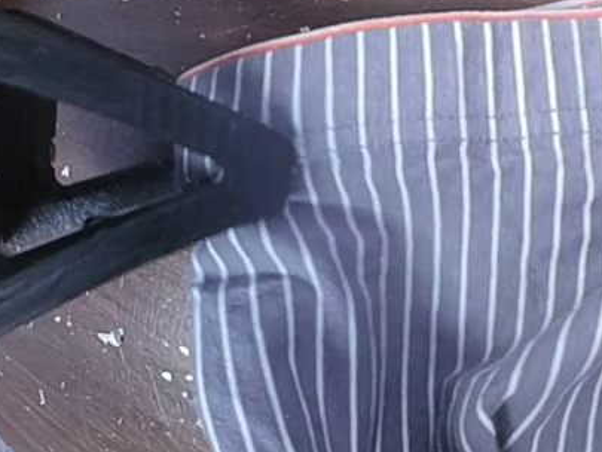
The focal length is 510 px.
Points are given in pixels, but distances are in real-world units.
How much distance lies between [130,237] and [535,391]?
0.092 m

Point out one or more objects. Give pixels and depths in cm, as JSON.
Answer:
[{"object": "striped cloth", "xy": [540, 249], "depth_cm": 10.1}]

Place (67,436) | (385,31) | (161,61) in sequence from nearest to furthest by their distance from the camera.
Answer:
(385,31) < (161,61) < (67,436)

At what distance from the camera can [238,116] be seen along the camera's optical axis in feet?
0.347

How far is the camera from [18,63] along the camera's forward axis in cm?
7.7

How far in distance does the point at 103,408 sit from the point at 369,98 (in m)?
0.149

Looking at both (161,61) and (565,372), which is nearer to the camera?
(565,372)

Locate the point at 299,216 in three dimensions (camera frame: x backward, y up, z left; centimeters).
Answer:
(-12.2, 0.2, 0.0)

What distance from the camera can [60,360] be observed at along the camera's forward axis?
0.620 feet

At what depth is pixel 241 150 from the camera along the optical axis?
109 millimetres

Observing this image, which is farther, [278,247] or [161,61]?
[161,61]

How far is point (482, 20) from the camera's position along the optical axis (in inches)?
4.14

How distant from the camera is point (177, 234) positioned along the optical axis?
0.333ft

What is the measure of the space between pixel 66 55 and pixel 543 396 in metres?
0.120

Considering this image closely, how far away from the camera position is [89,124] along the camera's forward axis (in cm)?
17.5

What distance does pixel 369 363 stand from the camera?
0.104 metres

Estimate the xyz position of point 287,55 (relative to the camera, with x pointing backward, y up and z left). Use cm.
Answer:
(-12.7, 4.5, 0.4)

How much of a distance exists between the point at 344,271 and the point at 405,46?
5.4 centimetres
